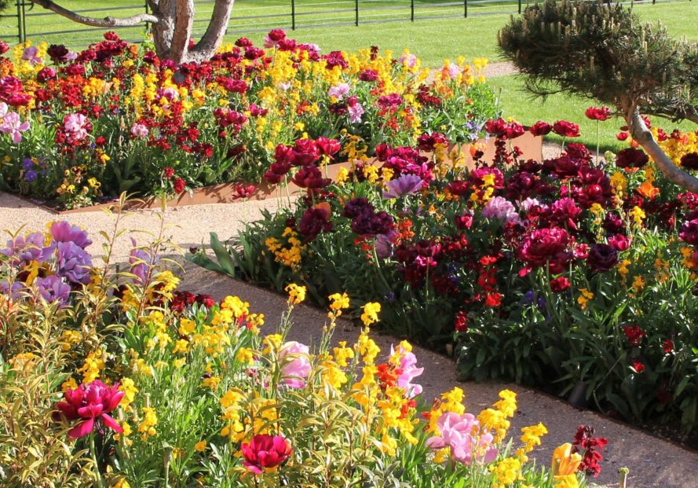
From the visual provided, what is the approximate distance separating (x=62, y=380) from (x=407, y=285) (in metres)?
2.06

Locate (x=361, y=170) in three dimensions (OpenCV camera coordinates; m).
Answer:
(0.07, -0.41, 6.31)

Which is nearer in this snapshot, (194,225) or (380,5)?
(194,225)

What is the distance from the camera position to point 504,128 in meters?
6.09

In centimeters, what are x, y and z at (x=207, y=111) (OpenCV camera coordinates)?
(-99, -93, 798)

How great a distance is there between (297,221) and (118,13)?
1562 cm

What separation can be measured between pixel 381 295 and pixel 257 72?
447 cm

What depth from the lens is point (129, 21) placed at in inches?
389

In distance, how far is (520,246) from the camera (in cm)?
458

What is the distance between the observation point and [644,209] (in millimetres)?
4771

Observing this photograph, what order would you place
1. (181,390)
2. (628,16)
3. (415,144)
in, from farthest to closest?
(415,144) → (628,16) → (181,390)

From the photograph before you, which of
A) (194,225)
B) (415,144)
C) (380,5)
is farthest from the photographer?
(380,5)

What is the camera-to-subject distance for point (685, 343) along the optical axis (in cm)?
415

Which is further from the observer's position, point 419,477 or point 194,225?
point 194,225

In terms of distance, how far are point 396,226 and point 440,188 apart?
0.81 meters

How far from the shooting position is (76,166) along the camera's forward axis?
24.5ft

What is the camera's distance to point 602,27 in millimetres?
5354

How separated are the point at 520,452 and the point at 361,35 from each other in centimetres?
1525

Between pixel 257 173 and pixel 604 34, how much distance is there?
3.07 meters

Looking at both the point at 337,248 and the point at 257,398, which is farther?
the point at 337,248

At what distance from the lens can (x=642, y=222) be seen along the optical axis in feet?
16.8

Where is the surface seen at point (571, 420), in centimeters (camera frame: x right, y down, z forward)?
(81, 64, 411)

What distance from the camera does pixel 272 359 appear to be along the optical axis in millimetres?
2893
